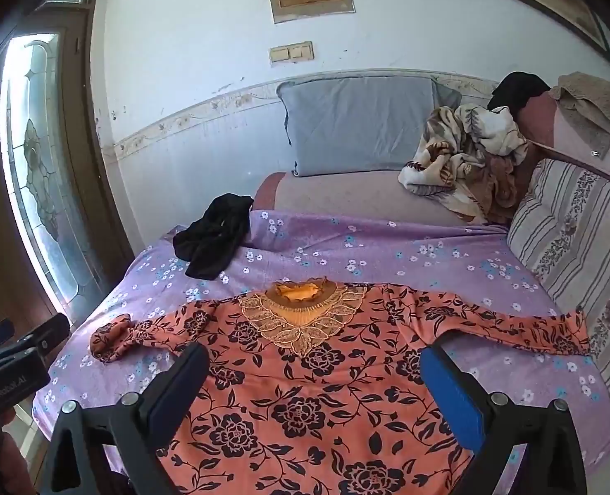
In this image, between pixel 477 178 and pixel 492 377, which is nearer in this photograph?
pixel 492 377

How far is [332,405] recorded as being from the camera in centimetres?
30.9

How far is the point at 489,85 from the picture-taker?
27.62 inches

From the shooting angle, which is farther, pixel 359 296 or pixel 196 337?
pixel 359 296

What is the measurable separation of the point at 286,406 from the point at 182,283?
1.707 ft

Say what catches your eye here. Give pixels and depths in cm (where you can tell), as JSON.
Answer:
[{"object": "striped cushion", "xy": [576, 242]}, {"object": "patterned blanket", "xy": [468, 155], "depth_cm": 65.5}, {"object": "grey pillow", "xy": [361, 122], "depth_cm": 77.4}, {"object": "black garment", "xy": [212, 238], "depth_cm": 76.7}, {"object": "purple flowered bedsheet", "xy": [390, 247], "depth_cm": 68.5}]

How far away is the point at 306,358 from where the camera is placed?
40.4 cm

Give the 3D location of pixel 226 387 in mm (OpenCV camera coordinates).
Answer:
(-128, 223, 349)

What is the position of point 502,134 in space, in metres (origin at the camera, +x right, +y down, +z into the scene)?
(0.552, -0.339, 0.506)

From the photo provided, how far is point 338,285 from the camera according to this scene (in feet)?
1.885

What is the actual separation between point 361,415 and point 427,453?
11.1 cm

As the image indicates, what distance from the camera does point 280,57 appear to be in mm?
793

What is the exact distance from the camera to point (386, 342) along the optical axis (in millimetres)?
408

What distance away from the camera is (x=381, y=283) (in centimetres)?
56.3

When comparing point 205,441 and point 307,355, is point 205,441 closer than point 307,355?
Yes

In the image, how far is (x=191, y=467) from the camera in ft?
0.725

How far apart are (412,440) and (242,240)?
0.721m

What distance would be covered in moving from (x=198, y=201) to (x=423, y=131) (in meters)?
0.983
